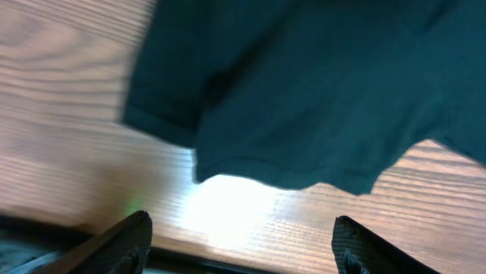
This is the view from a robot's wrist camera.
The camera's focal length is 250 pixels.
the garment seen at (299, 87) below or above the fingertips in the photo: above
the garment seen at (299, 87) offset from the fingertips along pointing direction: 8.9 centimeters
